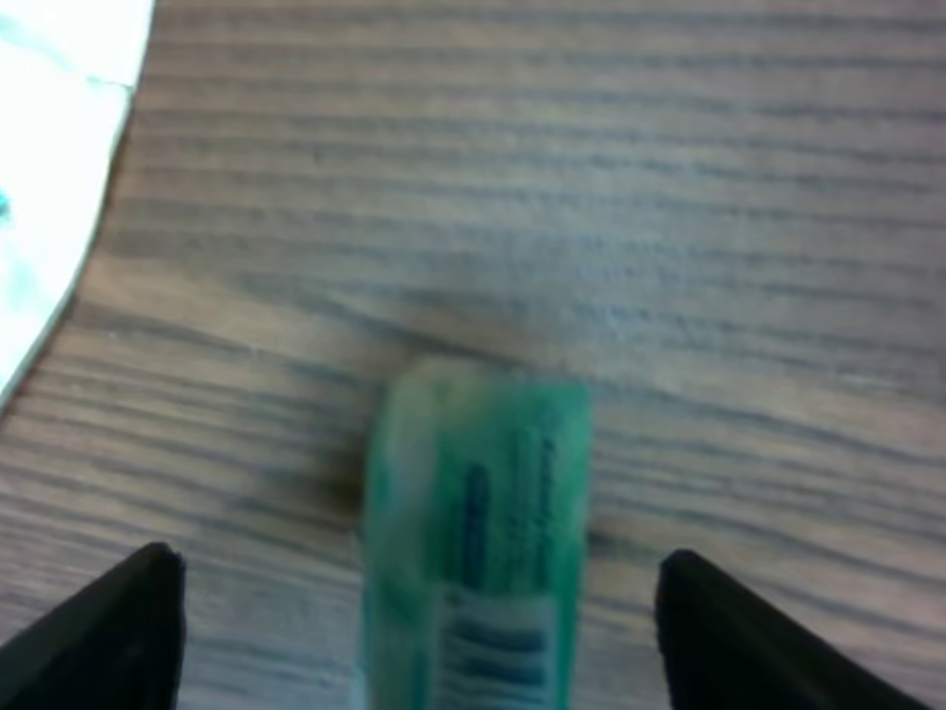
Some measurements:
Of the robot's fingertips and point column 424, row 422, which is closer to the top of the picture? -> point column 424, row 422
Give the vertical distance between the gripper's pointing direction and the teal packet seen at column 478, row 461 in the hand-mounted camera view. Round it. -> 3 centimetres up
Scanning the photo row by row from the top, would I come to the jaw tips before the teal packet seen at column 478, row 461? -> no
